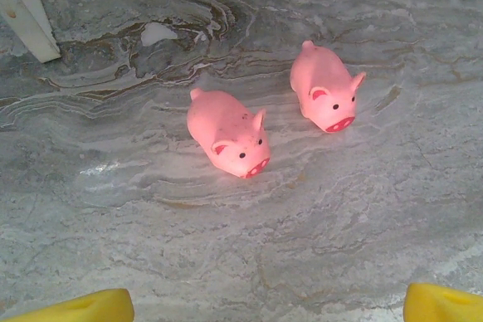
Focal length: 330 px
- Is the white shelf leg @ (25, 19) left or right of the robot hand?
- Left
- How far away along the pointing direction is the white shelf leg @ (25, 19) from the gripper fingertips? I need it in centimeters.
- About 11 cm
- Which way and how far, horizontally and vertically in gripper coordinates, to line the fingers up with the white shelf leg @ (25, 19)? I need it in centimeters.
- Left 12 cm and up 8 cm
